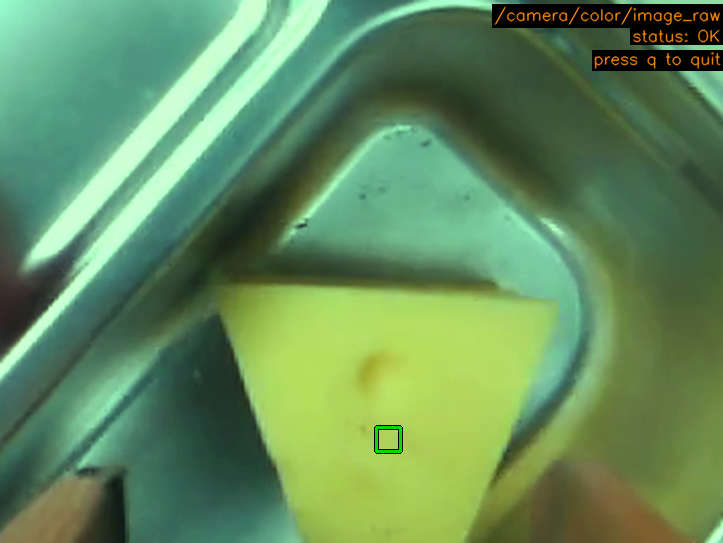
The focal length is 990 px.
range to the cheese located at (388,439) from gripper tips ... 3.3 cm
